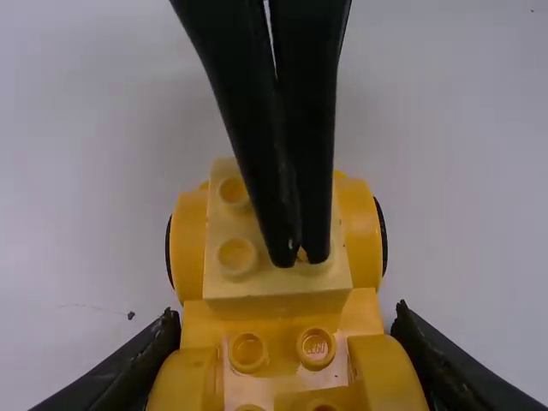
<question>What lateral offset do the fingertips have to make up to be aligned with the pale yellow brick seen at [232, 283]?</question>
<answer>The lateral shift required before the jaws line up with the pale yellow brick seen at [232, 283] is 0.4 inches to the left.</answer>
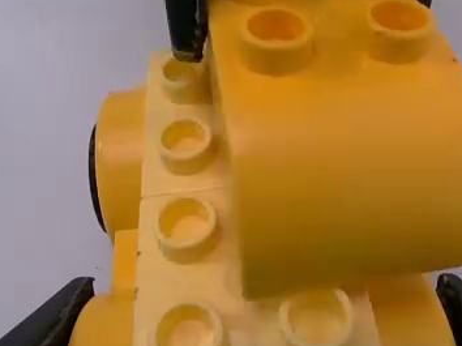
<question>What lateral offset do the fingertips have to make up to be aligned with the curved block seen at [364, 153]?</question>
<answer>The lateral shift required before the jaws line up with the curved block seen at [364, 153] is 0.4 inches to the right.</answer>
